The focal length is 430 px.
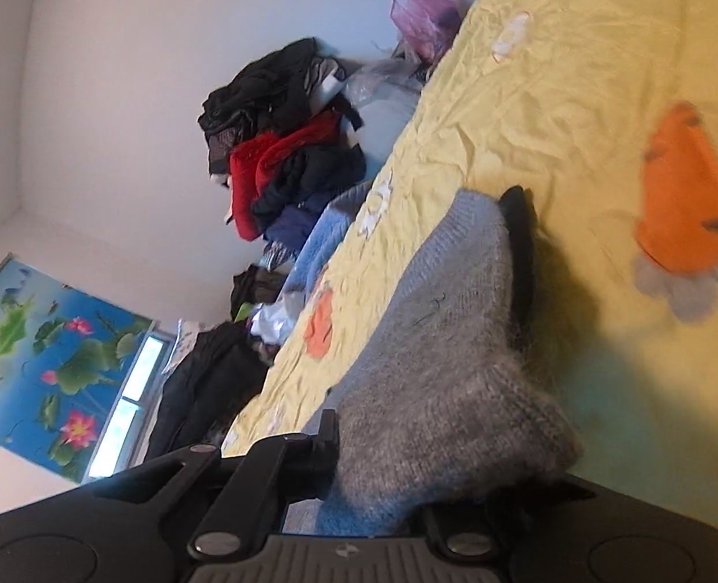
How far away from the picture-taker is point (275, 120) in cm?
177.5

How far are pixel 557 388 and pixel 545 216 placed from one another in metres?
0.099

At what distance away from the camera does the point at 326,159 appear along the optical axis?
1.665 meters

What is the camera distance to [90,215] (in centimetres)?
272.3

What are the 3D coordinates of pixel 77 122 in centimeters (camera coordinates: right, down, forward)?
(-183.9, -115.9, 223.1)

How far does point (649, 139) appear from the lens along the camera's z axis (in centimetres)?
15.1

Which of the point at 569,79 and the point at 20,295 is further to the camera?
the point at 20,295

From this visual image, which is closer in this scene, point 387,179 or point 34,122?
point 387,179

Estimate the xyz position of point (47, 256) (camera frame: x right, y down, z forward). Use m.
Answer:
(-2.304, -0.299, 2.572)

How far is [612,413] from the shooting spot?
0.127m

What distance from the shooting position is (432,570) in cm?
5.0

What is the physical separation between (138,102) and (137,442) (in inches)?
80.55

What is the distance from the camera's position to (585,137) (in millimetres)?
199

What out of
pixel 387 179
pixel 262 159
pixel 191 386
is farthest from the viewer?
pixel 262 159

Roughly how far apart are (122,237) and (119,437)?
1.513 metres

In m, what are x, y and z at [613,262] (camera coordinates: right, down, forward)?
(0.105, -0.013, 0.155)

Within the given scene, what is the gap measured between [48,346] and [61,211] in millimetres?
1132

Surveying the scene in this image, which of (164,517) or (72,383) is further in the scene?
(72,383)

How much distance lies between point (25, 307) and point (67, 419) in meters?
0.893

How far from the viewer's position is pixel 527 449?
69 millimetres

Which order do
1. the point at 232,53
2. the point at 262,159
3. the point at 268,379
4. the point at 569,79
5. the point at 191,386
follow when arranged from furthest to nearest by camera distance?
the point at 232,53
the point at 262,159
the point at 191,386
the point at 268,379
the point at 569,79

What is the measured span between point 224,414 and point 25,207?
3063mm

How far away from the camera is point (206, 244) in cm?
287.9
